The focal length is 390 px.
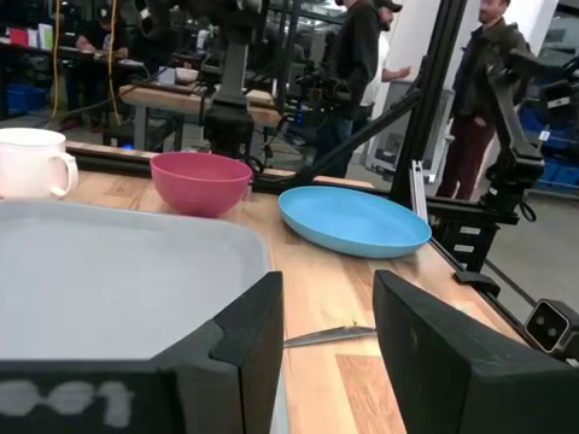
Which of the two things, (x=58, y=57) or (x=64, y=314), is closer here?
(x=64, y=314)

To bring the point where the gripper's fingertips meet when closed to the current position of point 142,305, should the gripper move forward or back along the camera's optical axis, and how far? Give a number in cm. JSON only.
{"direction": "forward", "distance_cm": 26.8}

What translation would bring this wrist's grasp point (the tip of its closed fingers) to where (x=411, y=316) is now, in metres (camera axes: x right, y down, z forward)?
(0.013, 0.000, -0.030)

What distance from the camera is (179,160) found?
2.088 feet

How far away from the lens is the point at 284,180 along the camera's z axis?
773 millimetres

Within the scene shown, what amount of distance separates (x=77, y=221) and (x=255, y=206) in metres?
0.272

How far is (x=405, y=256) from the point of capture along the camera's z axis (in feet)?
1.915

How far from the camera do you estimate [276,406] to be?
0.857 feet

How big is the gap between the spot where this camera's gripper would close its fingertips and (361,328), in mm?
287

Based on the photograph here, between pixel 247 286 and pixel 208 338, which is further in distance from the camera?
pixel 247 286

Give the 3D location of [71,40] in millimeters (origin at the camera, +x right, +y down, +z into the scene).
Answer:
(-1961, -1593, 3542)

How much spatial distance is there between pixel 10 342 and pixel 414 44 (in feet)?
11.253

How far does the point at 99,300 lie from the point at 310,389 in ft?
0.710

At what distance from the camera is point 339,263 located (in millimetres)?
524

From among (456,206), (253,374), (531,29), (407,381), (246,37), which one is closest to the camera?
(253,374)

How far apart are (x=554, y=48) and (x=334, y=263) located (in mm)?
4300

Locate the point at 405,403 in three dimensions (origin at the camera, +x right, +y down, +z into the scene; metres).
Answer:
(0.025, 0.041, 0.084)

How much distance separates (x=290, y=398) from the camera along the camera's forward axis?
0.972 feet

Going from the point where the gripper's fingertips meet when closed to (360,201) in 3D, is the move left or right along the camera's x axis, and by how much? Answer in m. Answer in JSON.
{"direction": "right", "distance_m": 0.119}

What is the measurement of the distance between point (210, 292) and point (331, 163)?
0.437 metres

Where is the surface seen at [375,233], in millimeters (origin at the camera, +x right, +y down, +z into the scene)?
(142, 27, 641)

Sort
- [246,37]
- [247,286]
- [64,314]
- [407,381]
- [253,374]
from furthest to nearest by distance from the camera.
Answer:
1. [246,37]
2. [247,286]
3. [64,314]
4. [407,381]
5. [253,374]

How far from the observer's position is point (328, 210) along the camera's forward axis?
27.67 inches

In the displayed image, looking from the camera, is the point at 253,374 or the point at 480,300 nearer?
the point at 253,374

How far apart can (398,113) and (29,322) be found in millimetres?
641

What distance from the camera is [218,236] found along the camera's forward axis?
0.526 m

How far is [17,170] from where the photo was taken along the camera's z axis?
51.6 centimetres
